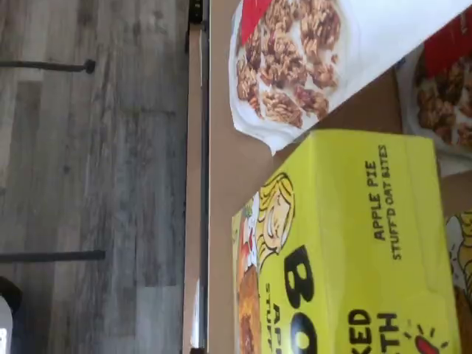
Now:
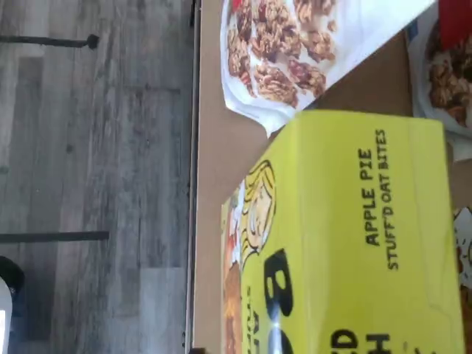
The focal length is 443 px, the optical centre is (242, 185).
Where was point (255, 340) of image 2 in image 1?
[276, 329]
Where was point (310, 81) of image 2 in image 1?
[314, 105]
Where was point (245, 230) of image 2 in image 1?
[261, 235]
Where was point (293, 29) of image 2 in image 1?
[300, 60]
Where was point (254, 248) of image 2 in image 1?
[273, 250]
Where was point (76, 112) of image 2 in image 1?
[73, 134]
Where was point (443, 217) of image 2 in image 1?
[436, 217]
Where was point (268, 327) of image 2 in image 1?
[290, 314]
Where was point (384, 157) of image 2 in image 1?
[386, 168]
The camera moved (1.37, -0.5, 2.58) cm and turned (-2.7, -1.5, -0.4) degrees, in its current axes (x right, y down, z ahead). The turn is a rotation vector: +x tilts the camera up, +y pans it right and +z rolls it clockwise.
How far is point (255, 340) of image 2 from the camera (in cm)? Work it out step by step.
Same point in image 1: (276, 329)
Lens distortion: small
Without the rotation = (276, 329) rotated by (2.7, 1.5, 0.4) degrees = (286, 307)
Disparity in y = 307 − 340 = -33 px
Pixels from centre = 307 − 185 = 122 px
Depth = (focal length × move down − pixels from centre × move ahead) ÷ disparity = (443 × (-0.5) − 122 × 2.58) ÷ (-33) = (-221.5 − 314.76) ÷ (-33) = -536.26 ÷ (-33) = 16.3 cm
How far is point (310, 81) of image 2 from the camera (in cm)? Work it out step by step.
Same point in image 1: (314, 105)
Lens distortion: small
Without the rotation = (314, 105) rotated by (2.7, 1.5, 0.4) degrees = (327, 83)
Disparity in x = 327 − 310 = 17 px
Pixels from centre = 327 − 242 = 85 px
Depth = (focal length × move right − pixels from centre × move ahead) ÷ disparity = (443 × 1.37 − 85 × 2.58) ÷ 17 = (606.91 − 219.3) ÷ 17 = 387.61 ÷ 17 = 22.8 cm
